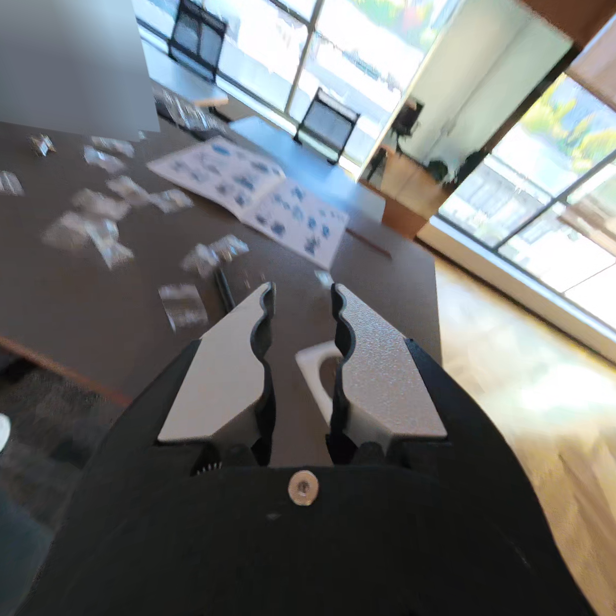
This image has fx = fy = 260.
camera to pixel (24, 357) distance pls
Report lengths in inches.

42.3 inches

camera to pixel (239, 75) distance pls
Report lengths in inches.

125.9 inches

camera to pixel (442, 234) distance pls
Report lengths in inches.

133.3 inches

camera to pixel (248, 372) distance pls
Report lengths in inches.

3.2 inches

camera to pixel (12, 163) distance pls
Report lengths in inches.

15.1 inches

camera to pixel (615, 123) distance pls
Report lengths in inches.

99.0 inches

